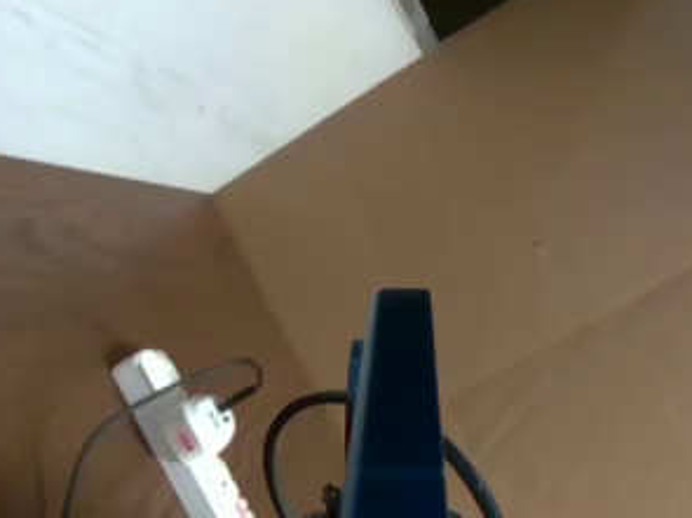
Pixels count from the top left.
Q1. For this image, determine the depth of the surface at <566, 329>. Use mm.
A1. About 967 millimeters.

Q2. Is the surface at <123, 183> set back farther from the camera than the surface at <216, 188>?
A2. No.

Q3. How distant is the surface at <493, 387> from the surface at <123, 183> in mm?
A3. About 528 millimeters.

